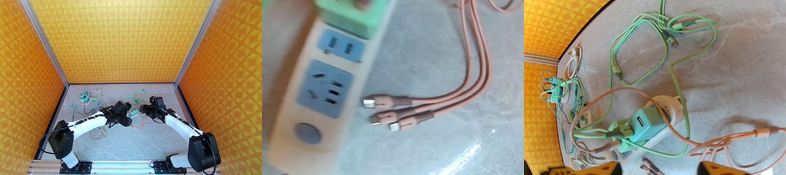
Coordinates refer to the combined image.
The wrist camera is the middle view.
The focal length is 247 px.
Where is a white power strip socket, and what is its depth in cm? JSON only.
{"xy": [326, 91], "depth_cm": 16.7}
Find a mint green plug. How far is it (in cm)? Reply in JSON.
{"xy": [358, 4], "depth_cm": 13.7}
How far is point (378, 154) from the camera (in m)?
0.196
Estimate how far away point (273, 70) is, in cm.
18.9
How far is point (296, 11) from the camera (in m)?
0.198
